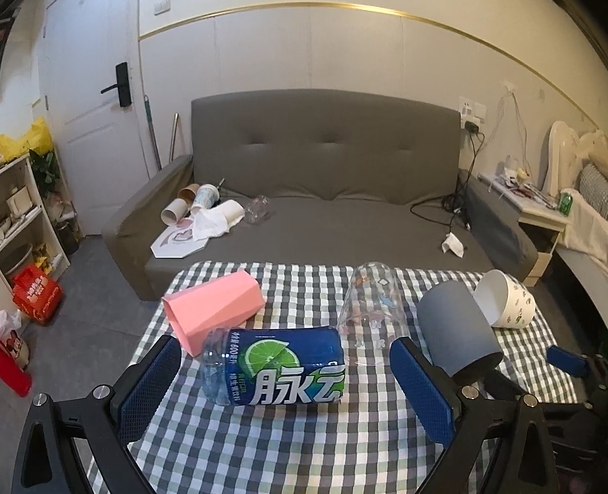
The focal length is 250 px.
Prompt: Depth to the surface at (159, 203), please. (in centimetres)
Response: About 82.2 cm.

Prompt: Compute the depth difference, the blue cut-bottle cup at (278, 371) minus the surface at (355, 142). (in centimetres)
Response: About -77.1 cm.

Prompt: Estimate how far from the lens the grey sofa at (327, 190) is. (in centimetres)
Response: About 102.1 cm.

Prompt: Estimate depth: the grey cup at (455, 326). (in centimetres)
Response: About 20.3 cm.

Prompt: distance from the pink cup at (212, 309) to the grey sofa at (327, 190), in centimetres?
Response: About 86.8 cm.

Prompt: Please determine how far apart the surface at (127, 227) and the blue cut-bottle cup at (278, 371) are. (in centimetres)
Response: About 73.4 cm.

